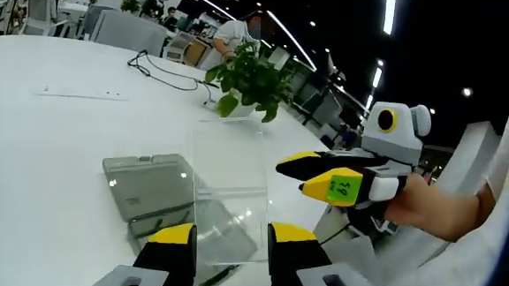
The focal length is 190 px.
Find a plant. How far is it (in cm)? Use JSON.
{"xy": [262, 86], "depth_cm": 62.2}
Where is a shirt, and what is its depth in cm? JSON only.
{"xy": [232, 33], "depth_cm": 139.9}
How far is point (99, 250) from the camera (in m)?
0.16
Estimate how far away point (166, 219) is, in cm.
24.3
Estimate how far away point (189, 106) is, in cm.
65.7
